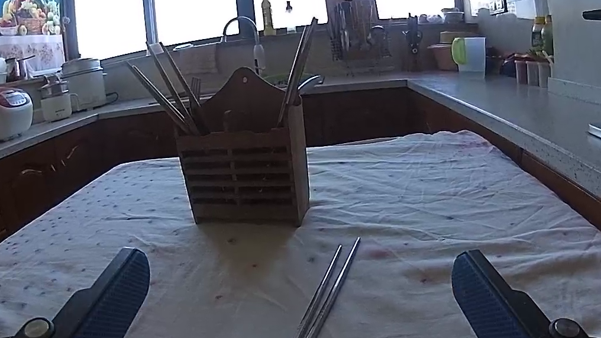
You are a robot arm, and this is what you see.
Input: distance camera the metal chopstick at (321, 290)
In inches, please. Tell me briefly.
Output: The depth is 11.3 in.
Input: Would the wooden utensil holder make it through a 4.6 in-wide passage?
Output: nope
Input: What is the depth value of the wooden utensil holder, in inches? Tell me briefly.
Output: 16.3 in.
